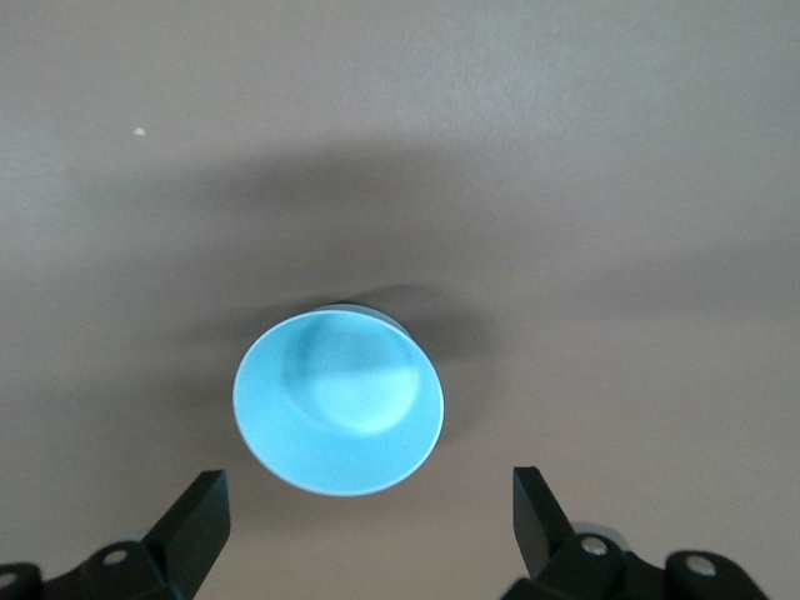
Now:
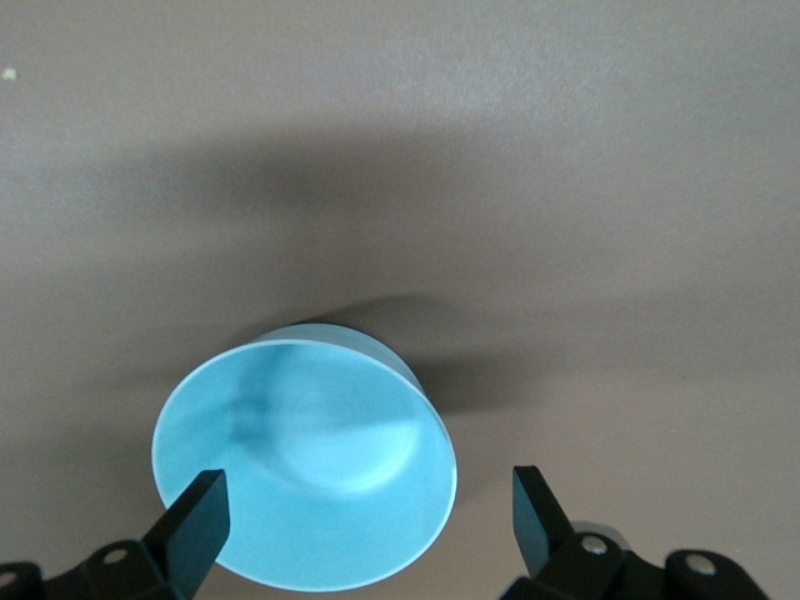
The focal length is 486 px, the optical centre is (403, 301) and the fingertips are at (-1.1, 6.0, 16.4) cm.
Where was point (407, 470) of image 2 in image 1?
[408, 415]
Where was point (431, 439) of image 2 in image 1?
[427, 388]
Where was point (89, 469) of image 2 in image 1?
[173, 414]
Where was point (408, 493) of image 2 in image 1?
[408, 430]
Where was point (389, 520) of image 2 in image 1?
[394, 448]
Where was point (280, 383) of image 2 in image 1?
[316, 348]
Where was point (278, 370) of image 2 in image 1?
[314, 338]
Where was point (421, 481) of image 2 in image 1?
[418, 421]
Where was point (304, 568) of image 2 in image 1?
[332, 480]
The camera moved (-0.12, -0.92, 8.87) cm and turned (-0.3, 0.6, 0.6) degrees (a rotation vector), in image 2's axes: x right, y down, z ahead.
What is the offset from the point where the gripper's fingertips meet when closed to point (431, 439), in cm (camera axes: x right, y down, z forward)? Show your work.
In image 1: (427, 388)
Lens distortion: small
Corrected for the turn = (427, 388) rotated by (0.3, -0.6, -0.6) degrees = (423, 385)
Disparity in y = 385 − 439 = -54 px
Pixels from centre = 385 − 301 = 84 px
Depth = (focal length × move down − pixels from centre × move ahead) / disparity = (486 × (-0.92) − 84 × 8.87) / (-54) = (-447.12 − 745.08) / (-54) = -1192.2 / (-54) = 22.1 cm
Right of the camera = (x − centre x) × depth / focal length = (431 − 403) × 22.1 / 486 = 1.3 cm
Down from the camera = (y − centre y) × depth / focal length = (439 − 301) × 22.1 / 486 = 6.3 cm
From the fingertips = (right, down, depth) − fingertips = (1.3, 6.3, 22.1) − (-1.1, 6.0, 16.4) = (2.4, 0.3, 5.7) cm
Between the fingers? no
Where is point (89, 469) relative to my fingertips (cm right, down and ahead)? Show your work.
In image 1: (173, 414)
Lens distortion: small
Corrected for the turn = (173, 414) rotated by (0.3, -0.6, -0.6) degrees = (168, 414)
Disparity in x = 168 − 89 = 79 px
Pixels from centre = 168 − 403 = -235 px
Depth = (focal length × move right − pixels from centre × move ahead) / disparity = (486 × (-0.12) − (-235) × 8.87) / 79 = (-58.32 − (-2084.45)) / 79 = 2026.13 / 79 = 25.6 cm
Right of the camera ≈ -16.8 cm
Down from the camera ≈ 9.0 cm
From the fingertips = (right, down, depth) − fingertips = (-16.8, 9.0, 25.6) − (-1.1, 6.0, 16.4) = (-15.7, 3.0, 9.2) cm
Between the fingers? no
